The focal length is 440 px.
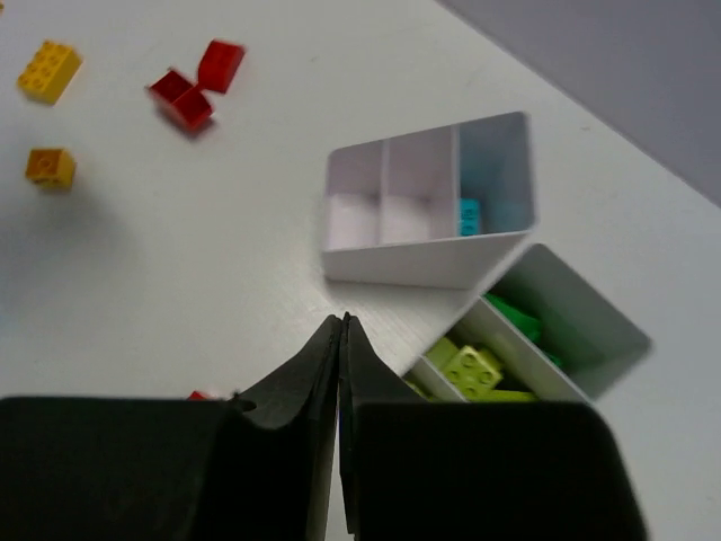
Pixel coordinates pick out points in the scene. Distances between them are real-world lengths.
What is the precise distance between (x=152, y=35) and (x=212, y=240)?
0.271 meters

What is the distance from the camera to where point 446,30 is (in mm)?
506

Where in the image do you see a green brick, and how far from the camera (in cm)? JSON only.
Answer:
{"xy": [513, 316], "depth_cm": 30.9}

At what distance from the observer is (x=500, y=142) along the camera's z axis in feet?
1.112

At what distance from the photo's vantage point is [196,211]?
1.396ft

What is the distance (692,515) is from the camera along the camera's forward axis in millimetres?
349

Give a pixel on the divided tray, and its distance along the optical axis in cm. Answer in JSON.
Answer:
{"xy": [383, 265], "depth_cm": 35.6}

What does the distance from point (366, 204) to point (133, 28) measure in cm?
34.8

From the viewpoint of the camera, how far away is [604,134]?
1.525 ft

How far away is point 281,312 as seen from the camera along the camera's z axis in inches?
15.54

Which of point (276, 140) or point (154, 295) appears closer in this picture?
point (154, 295)

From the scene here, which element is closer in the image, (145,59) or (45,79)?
(45,79)

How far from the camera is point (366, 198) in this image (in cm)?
43.0

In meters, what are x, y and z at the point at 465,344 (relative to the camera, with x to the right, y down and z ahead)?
(0.085, 0.054, 0.356)

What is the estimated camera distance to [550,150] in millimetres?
457

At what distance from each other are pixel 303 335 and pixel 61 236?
9.91 inches

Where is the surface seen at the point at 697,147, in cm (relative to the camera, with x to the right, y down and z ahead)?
(32.3, -12.4, 41.8)

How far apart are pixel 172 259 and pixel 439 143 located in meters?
0.261

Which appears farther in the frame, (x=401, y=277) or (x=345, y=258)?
(x=401, y=277)
